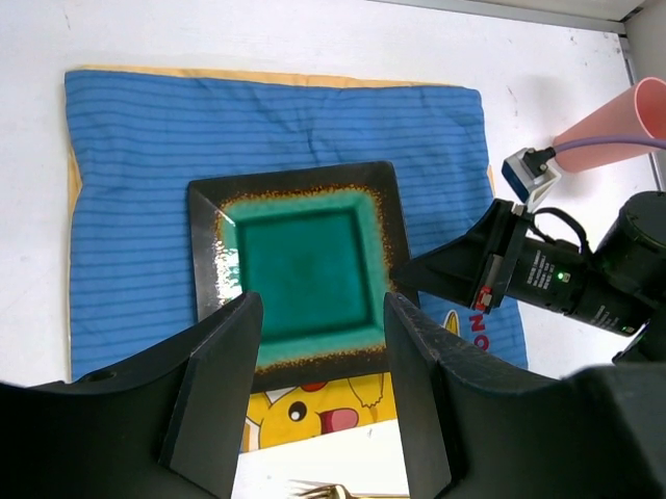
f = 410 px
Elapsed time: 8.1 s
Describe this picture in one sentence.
A black two-fingered gripper hovers over a square green plate with a dark rim, which sits on a blue striped cloth with a yellow cartoon part, while a pink cup stands off to the right on a white surface.
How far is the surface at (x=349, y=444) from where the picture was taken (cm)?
41.4 cm
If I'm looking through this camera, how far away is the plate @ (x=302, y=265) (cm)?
41.6 cm
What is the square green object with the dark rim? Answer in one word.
Plate
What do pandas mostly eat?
Mostly bamboo
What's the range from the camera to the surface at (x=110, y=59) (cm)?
39.7 cm
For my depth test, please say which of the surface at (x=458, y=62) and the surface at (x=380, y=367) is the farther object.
the surface at (x=458, y=62)
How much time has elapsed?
8.1 seconds have elapsed.
